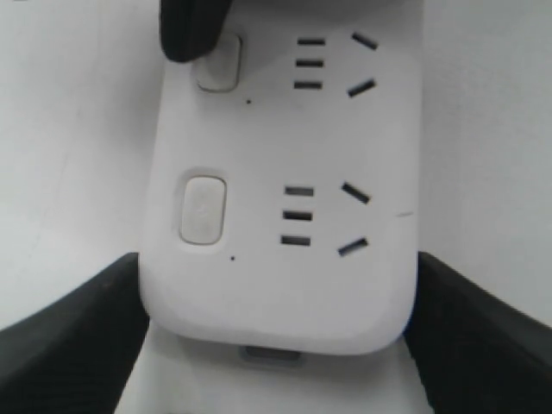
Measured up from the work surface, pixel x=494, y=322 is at 1.8 inches.
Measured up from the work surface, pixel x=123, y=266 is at 1.3 inches.
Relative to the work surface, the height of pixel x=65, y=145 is 0.0 inches.
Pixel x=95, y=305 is 1.8 inches above the work surface.
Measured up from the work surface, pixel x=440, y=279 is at 1.2 inches.
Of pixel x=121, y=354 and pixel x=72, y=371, pixel x=72, y=371 is higher.
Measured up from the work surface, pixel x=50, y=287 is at 0.0 inches.
